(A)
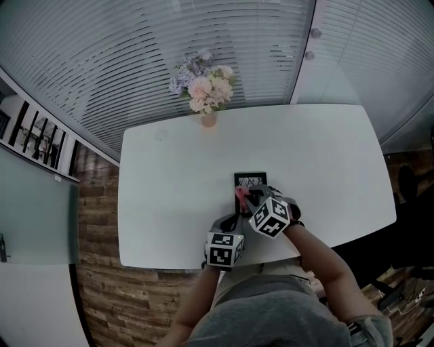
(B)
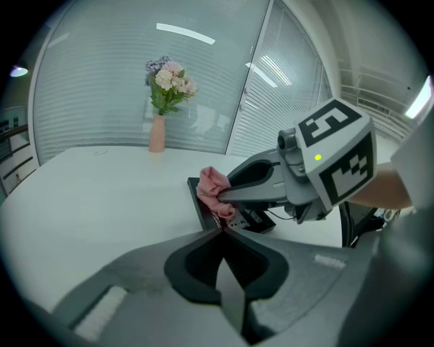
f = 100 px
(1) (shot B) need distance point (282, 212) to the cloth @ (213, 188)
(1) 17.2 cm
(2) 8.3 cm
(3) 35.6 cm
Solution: 1
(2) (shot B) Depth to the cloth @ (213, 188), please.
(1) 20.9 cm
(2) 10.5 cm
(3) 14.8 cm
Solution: 3
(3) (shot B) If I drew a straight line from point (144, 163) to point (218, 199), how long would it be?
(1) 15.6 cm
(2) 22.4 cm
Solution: 2
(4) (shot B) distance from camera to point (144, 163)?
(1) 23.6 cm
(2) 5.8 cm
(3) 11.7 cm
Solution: 1
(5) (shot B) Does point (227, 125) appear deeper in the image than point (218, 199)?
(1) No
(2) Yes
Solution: 2
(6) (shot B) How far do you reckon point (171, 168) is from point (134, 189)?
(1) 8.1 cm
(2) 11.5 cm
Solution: 2
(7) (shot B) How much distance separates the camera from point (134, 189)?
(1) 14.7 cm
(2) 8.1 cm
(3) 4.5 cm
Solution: 1
